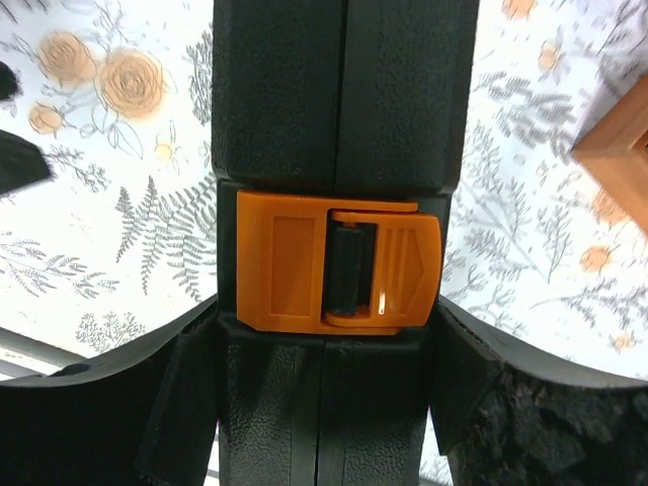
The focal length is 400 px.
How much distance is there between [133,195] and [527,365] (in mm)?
243

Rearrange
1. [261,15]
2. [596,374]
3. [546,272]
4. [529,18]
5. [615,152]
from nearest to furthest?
[596,374], [261,15], [615,152], [529,18], [546,272]

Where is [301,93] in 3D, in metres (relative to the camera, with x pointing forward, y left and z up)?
(0.102, 0.007, 0.040)

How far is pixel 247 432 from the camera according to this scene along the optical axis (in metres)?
0.114

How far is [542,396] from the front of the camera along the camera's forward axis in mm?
57

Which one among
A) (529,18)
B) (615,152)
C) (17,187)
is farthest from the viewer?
(529,18)

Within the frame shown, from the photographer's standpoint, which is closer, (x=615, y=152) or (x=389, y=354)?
(x=389, y=354)

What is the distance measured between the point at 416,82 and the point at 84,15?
0.227m

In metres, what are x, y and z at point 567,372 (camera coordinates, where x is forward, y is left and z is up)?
(0.070, -0.043, -0.022)

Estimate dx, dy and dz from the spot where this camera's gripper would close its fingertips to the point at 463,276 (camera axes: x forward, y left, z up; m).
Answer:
(0.119, -0.092, -0.001)

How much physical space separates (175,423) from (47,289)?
0.757 feet

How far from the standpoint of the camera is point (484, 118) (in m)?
0.249

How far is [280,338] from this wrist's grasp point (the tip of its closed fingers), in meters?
0.042

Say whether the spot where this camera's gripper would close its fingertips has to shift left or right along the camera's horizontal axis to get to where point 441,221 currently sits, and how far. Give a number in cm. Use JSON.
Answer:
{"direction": "right", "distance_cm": 3.3}

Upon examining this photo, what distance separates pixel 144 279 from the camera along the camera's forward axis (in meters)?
0.260

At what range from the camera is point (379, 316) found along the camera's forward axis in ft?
0.357

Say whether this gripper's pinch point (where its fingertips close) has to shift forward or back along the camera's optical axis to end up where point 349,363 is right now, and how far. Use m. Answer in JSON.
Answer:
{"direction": "back", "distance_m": 0.040}

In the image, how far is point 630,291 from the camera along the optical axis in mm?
275

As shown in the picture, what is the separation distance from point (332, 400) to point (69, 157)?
0.756 ft

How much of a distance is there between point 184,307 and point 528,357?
0.230 metres

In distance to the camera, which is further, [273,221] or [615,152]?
[615,152]

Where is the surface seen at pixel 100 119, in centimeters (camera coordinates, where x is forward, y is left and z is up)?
(24.0, 13.9, 7.8)

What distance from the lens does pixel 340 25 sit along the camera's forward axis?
0.100 m

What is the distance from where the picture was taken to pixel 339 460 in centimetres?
11.6

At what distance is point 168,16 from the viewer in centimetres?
23.0

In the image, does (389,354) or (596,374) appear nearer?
(596,374)
